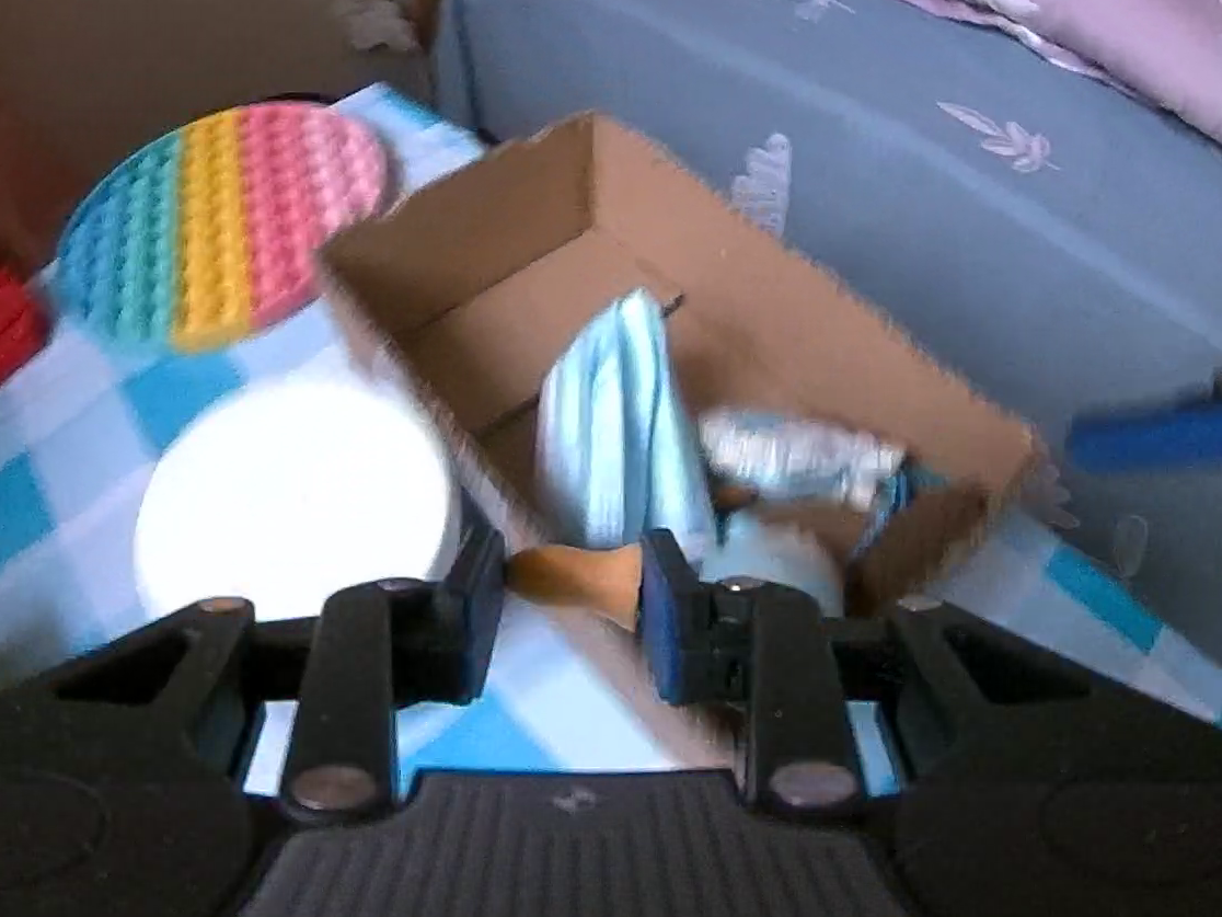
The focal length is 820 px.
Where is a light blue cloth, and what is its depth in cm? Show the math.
Location: (615, 450)
Edges: (536, 451), (691, 420)
Size in the image = √((691 − 536)² + (451 − 420)²) = 158 px
True size ≈ 5.1 cm
Depth = focal length × true size ÷ size in the image = 820 × 5.1 ÷ 158 = 26.5 cm
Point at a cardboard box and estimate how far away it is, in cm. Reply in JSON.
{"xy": [458, 297], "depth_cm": 34.8}
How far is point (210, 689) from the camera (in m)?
0.07
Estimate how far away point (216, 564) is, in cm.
20.7
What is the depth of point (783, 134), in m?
0.72
